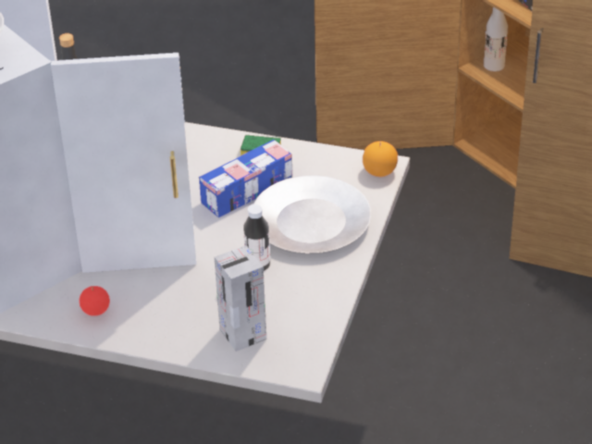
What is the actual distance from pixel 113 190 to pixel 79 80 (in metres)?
0.277

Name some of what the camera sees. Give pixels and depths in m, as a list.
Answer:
- bottle [257, 235]: 3.132 m

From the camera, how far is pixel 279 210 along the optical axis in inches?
131.73

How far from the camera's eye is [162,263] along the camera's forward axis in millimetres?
3207

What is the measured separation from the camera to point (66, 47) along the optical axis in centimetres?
348.7

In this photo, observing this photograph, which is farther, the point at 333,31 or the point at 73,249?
the point at 333,31

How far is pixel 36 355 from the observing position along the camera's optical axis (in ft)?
13.003

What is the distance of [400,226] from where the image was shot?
4331 millimetres

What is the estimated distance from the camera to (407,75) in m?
4.433

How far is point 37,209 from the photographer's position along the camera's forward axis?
9.973 feet

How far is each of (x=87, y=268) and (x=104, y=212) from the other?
6.29 inches

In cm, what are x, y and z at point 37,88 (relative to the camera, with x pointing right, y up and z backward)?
(-49.3, 25.5, -288.1)

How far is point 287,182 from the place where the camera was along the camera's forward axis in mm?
3393

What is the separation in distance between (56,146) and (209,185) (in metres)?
0.430

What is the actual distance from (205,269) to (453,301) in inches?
42.55

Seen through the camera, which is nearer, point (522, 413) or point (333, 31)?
point (522, 413)

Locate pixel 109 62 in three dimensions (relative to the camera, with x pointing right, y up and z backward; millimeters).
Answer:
(-354, 303, -2870)

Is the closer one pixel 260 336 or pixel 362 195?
pixel 260 336
